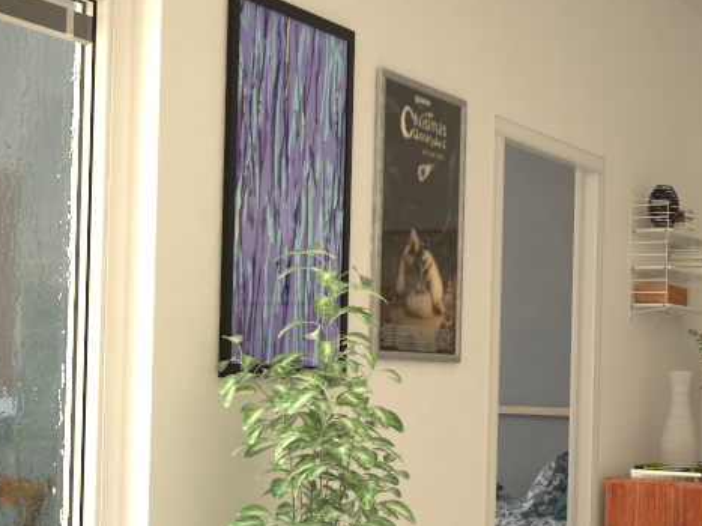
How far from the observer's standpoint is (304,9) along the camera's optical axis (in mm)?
3698

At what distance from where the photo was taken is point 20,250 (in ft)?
9.93

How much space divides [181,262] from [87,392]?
38cm

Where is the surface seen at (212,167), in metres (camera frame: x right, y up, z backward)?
(-0.34, 0.23, -3.39)

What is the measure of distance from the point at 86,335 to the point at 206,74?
28.3 inches

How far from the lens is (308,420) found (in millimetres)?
3161

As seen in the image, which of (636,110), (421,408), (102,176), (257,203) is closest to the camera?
(102,176)

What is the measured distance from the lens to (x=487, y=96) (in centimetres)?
461

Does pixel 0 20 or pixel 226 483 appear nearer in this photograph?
pixel 0 20

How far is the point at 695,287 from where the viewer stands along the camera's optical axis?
6.36 metres

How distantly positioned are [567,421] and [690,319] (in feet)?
3.01

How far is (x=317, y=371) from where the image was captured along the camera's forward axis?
322cm

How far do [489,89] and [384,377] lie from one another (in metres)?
1.18

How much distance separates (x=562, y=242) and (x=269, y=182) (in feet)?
11.9

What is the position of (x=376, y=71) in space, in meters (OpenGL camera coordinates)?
(0.08, 0.57, -4.03)

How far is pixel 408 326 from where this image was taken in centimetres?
411

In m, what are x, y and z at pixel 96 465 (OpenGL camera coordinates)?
(-0.59, -0.47, -3.15)

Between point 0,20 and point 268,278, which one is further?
point 268,278

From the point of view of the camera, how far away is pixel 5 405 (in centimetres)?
298

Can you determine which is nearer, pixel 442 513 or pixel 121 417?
pixel 121 417

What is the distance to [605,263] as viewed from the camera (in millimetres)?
5439

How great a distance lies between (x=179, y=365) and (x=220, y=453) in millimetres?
269

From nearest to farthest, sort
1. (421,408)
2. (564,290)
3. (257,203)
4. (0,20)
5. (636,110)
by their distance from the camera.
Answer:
1. (0,20)
2. (257,203)
3. (421,408)
4. (636,110)
5. (564,290)
